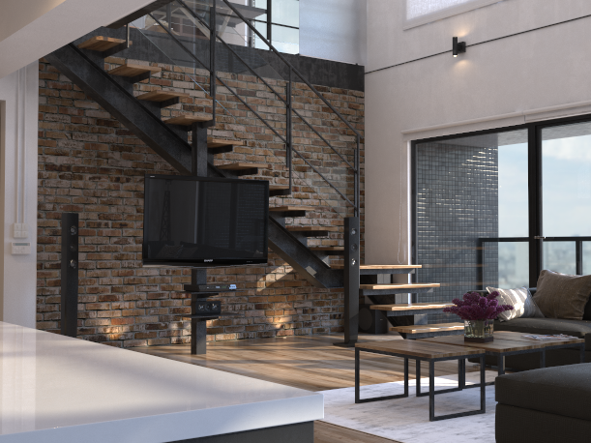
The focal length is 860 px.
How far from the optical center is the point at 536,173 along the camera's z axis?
25.2 ft

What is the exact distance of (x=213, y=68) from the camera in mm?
7282

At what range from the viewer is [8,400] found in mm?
1155

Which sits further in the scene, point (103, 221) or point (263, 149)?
point (263, 149)

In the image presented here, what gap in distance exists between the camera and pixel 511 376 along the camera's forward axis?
377cm

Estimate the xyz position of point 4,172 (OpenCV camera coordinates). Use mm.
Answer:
(-2453, -412, 7266)

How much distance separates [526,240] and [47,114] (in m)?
4.40

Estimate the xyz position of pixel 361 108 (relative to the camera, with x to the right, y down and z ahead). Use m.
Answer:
(0.73, -1.25, 9.54)

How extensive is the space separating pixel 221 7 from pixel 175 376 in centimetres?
768

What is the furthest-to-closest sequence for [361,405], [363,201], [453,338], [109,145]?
[363,201], [109,145], [453,338], [361,405]

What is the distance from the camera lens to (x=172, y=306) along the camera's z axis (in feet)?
26.7

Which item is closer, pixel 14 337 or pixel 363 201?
pixel 14 337

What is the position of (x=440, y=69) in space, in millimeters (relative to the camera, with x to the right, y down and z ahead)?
(1461, -1533, 8610)

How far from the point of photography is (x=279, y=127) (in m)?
7.71

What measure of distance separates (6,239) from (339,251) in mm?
3084

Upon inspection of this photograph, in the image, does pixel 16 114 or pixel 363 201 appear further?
pixel 363 201

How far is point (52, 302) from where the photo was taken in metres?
7.46

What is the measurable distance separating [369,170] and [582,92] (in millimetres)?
2829

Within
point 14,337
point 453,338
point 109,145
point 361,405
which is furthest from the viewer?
point 109,145

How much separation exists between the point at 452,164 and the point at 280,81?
201cm

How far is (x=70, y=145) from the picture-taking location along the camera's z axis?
24.9ft

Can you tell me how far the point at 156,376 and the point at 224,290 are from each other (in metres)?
5.86

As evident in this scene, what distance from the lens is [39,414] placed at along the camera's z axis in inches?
41.8
